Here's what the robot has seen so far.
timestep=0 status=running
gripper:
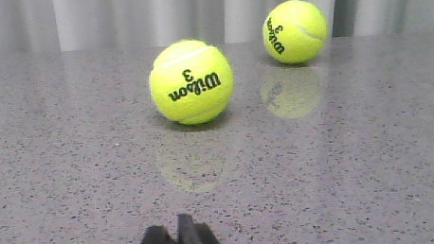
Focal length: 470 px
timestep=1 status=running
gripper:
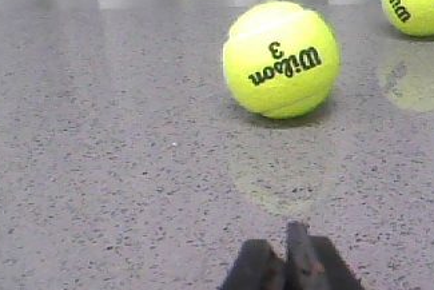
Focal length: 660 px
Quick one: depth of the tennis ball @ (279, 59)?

about 0.34 metres

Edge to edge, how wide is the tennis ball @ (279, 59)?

about 0.06 metres

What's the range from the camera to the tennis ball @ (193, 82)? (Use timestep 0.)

about 0.33 metres

